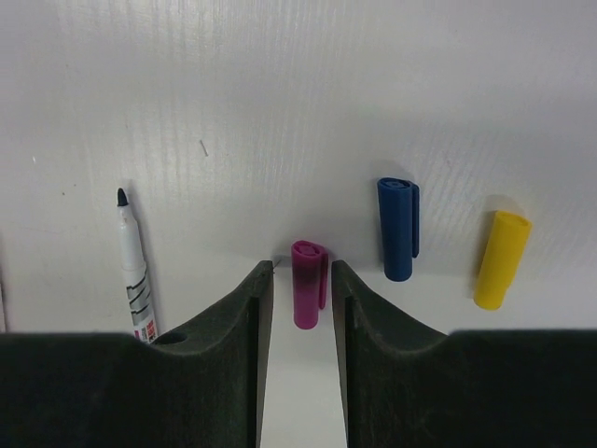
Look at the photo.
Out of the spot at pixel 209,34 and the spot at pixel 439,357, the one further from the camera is the spot at pixel 209,34.
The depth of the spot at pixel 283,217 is 14 centimeters.
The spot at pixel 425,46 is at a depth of 11 centimeters.
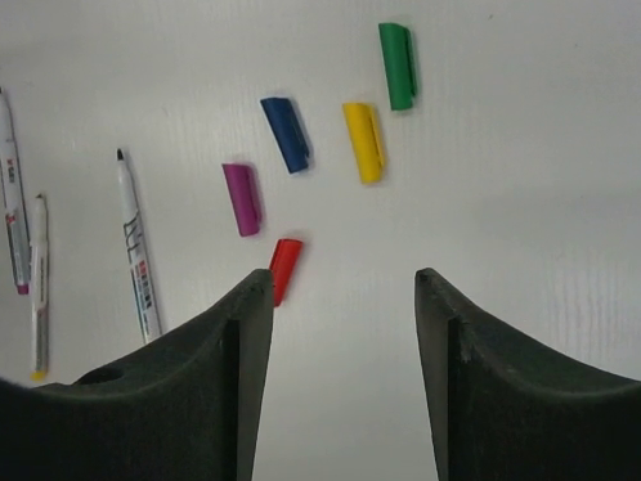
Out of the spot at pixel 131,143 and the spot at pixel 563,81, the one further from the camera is the spot at pixel 131,143.
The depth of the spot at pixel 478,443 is 8 centimeters.
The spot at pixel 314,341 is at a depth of 30 centimeters.
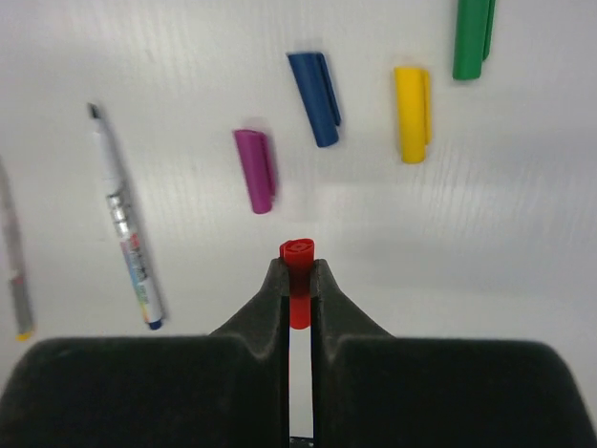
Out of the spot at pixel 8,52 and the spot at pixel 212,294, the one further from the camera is the spot at pixel 212,294.
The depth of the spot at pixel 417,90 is 15 centimeters.
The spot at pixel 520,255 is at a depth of 19 centimeters.
